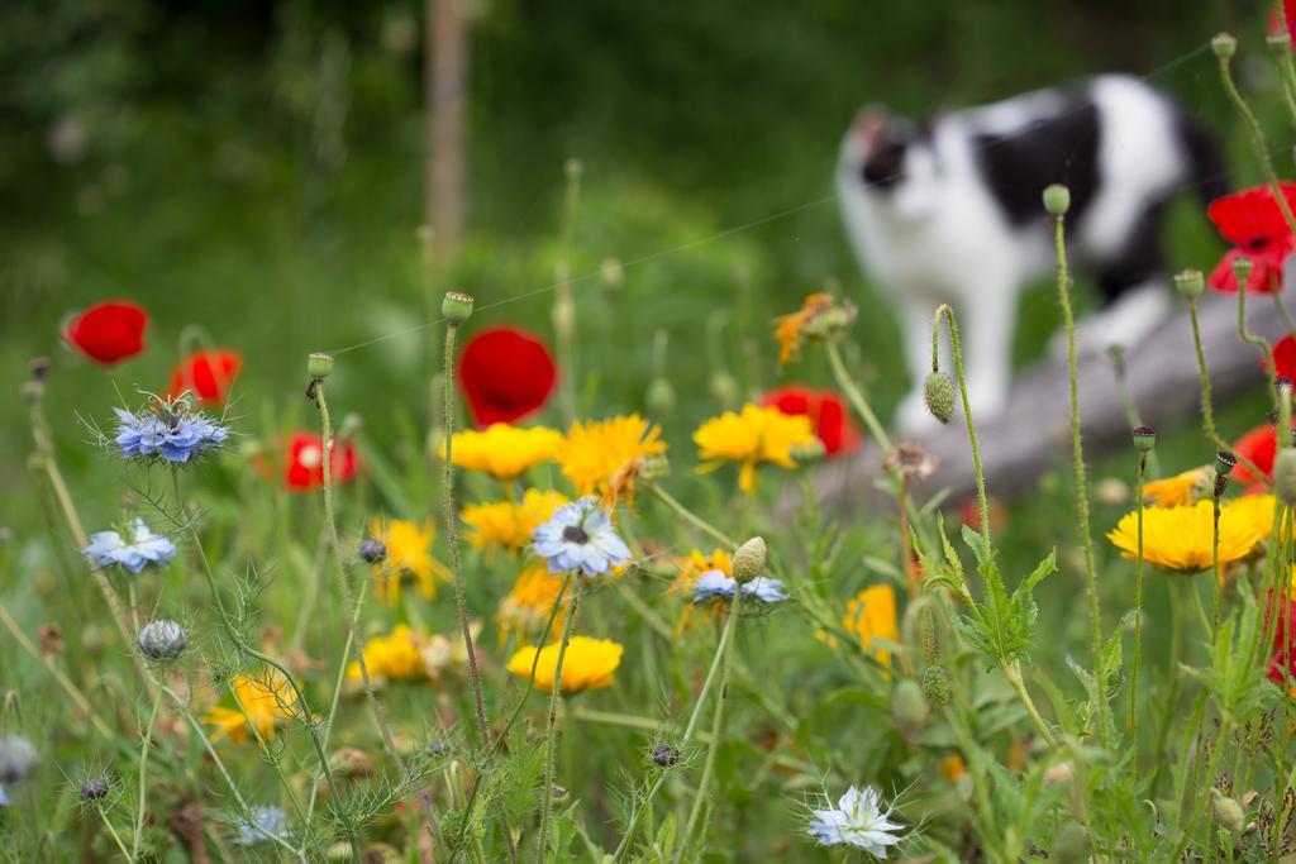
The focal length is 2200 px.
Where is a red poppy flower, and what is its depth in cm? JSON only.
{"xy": [818, 415], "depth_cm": 128.9}
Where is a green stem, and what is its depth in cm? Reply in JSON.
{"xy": [1081, 477], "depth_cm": 84.3}
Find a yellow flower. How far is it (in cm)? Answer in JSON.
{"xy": [1190, 535], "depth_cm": 88.0}
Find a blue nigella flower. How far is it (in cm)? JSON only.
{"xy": [167, 435], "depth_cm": 84.7}
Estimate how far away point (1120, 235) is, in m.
1.76
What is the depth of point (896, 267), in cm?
179.2
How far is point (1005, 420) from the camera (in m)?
1.81
